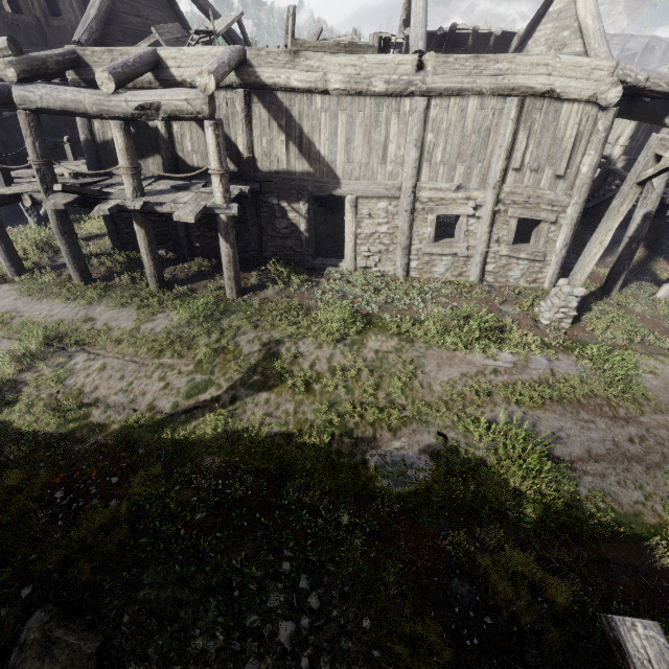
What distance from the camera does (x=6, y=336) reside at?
755 cm

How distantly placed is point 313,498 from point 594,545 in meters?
4.57

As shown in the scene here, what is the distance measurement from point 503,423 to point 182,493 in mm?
5861

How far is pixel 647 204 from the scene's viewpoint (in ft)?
31.4

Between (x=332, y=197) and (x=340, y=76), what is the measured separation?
26.5 ft

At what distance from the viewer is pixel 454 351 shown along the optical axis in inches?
332

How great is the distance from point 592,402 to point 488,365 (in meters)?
2.24

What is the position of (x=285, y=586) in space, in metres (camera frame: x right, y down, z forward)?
(-0.69, 3.57, 4.73)

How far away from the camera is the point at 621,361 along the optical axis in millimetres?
7941

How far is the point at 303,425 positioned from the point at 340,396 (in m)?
1.06

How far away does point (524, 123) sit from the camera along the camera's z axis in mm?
8797

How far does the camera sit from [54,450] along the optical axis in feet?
20.1

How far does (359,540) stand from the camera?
17.1 feet

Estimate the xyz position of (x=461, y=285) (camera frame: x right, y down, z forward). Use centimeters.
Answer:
(421, -161, 1108)

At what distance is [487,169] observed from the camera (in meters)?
9.53

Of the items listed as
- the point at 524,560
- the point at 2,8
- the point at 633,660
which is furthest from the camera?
the point at 2,8

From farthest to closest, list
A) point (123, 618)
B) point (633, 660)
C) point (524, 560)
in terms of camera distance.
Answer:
point (524, 560), point (123, 618), point (633, 660)

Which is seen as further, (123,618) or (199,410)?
(199,410)

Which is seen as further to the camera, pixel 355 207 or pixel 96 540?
pixel 355 207

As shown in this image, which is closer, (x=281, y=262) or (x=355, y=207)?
(x=355, y=207)

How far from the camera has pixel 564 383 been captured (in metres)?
7.82

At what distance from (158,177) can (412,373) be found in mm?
9267

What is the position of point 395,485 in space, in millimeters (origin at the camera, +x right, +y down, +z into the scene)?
(1068, 2637, 5840)
